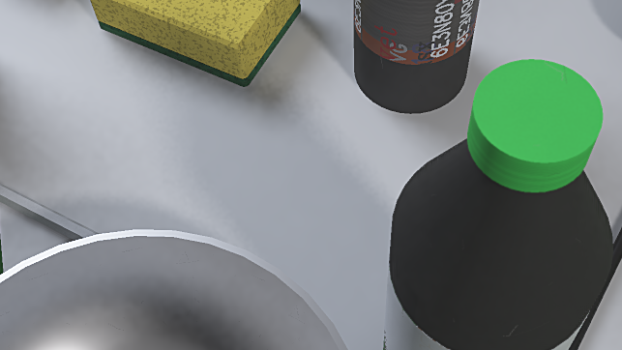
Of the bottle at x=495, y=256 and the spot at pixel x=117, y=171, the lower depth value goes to the bottle at x=495, y=256.
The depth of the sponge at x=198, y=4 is 457 millimetres.
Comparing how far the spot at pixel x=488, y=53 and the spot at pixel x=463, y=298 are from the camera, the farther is the spot at pixel x=488, y=53.
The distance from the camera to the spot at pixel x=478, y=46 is 477 millimetres.
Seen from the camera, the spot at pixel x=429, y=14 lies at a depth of 392 millimetres.
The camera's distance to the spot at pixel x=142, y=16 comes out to 462 millimetres.
